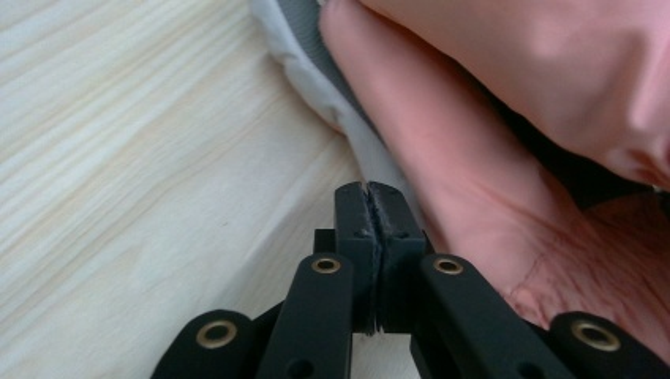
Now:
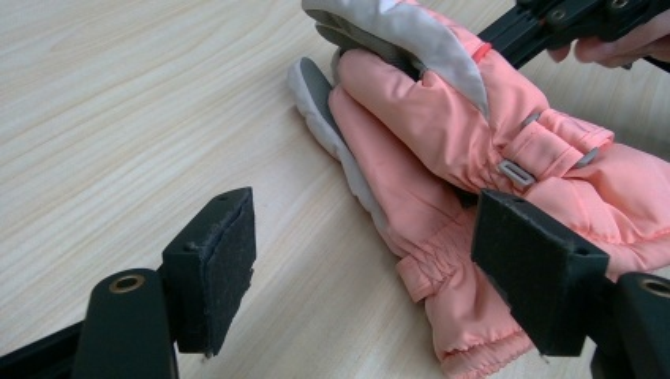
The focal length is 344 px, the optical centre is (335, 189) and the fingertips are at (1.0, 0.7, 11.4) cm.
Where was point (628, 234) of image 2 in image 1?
out of view
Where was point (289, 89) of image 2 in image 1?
[255, 21]
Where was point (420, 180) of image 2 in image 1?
[500, 160]
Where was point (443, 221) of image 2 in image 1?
[547, 245]
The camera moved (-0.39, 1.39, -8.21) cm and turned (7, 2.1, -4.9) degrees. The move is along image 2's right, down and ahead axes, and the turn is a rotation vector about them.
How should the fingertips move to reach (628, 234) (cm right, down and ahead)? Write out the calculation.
Match in image 1: out of view, so can't triangulate
Depth by eye: about 10.7 cm
Right of the camera = (x - centre x) * depth / focal length = (628 - 335) * 10.7 / 344 = 9.1 cm
Down from the camera = (y - centre y) * depth / focal length = (234 - 189) * 10.7 / 344 = 1.4 cm
From the fingertips = (right, down, depth) - fingertips = (9.1, 1.4, 10.7) - (1.0, 0.7, 11.4) = (8.1, 0.7, -0.7) cm
Between the fingers? no
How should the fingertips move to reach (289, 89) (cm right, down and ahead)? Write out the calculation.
Match in image 1: (255, 21)
Lens distortion: small
With the camera's turn undone = (255, 21) rotated by (-7, -2.1, 4.9) degrees = (258, 63)
Parallax in x = 258 - 289 = -31 px
Pixels from centre = 258 - 335 = -77 px
Depth = (focal length * move right - pixels from centre * move ahead) / parallax = (344 * (-0.39) - (-77) * (-8.21)) / (-31) = (-134.16 - 632.17) / (-31) = -766.33 / (-31) = 24.7 cm
Right of the camera = (x - centre x) * depth / focal length = (289 - 335) * 24.7 / 344 = -3.3 cm
Down from the camera = (y - centre y) * depth / focal length = (89 - 189) * 24.7 / 344 = -7.2 cm
From the fingertips = (right, down, depth) - fingertips = (-3.3, -7.2, 24.7) - (1.0, 0.7, 11.4) = (-4.3, -7.9, 13.3) cm
Between the fingers? no
